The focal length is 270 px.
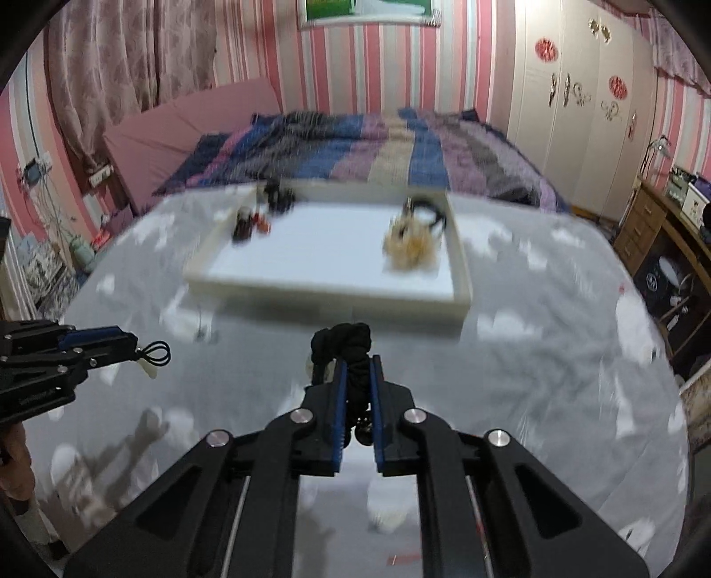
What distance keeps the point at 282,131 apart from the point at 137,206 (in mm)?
1029

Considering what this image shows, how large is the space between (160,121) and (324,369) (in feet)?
6.373

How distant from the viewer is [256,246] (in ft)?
1.213

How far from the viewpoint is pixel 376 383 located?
0.306 ft

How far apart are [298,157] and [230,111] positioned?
1.224 meters

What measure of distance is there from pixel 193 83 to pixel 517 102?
248.4cm

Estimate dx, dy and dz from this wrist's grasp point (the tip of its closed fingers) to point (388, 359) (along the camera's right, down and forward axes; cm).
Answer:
(2.9, 2.6, 11.6)

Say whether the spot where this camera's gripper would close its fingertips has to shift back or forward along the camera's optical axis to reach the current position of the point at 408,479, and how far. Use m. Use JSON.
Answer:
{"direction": "forward", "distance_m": 0.041}

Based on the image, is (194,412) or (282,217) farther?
(282,217)

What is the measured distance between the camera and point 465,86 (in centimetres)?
192.2

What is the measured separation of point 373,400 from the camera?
8.4 cm

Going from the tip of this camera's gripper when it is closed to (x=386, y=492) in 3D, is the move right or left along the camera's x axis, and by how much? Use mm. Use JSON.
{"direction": "right", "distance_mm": 22}

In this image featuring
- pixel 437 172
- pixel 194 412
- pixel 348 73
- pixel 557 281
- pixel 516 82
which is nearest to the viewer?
pixel 194 412

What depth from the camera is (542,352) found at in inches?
9.26

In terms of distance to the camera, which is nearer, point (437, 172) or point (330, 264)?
point (330, 264)

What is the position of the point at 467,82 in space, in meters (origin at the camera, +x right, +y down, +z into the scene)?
(1.069, -2.005, 1.887)

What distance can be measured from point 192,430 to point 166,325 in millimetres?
145

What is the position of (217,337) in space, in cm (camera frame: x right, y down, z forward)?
(-14.9, 4.9, 26.5)

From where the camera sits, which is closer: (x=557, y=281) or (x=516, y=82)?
(x=557, y=281)

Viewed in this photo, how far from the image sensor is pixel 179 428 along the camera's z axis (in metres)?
0.192

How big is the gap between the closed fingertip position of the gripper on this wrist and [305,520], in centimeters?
14.0

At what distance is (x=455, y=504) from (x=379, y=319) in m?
0.237

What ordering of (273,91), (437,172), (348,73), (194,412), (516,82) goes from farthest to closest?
(273,91) > (348,73) > (516,82) > (437,172) > (194,412)

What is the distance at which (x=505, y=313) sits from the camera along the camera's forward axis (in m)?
0.274

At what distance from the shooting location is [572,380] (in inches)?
8.16

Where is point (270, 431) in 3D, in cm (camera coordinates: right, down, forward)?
(-2.3, 3.8, 6.5)

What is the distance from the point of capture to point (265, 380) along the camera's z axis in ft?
0.762
